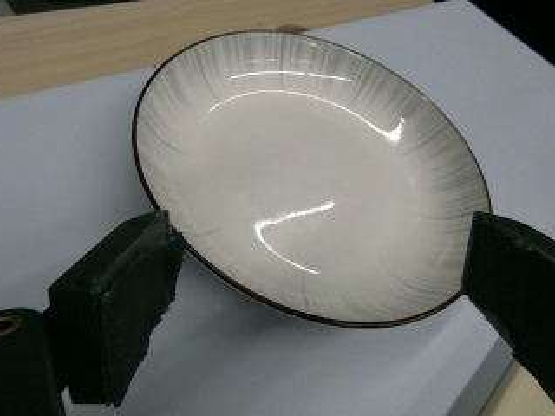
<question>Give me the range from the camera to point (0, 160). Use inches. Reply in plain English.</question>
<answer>That's 7.0 in.</answer>
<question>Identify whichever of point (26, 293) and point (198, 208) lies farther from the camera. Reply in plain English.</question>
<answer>The farther one is point (198, 208).</answer>
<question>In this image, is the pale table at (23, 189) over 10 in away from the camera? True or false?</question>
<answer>False</answer>
